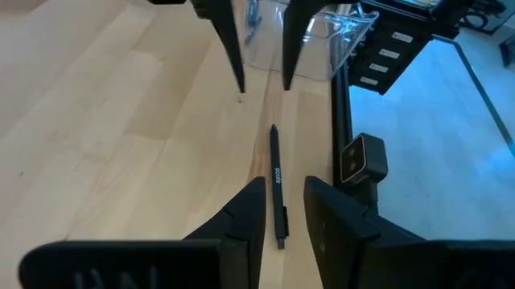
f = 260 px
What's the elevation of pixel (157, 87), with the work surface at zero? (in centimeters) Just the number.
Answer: 0.0
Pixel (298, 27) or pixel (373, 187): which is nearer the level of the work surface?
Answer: pixel (373, 187)
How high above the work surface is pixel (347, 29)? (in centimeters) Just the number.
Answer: 7.8
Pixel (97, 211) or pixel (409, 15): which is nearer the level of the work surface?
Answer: pixel (97, 211)
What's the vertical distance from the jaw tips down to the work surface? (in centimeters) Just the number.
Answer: 15.0
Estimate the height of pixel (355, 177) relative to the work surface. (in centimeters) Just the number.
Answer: 3.7
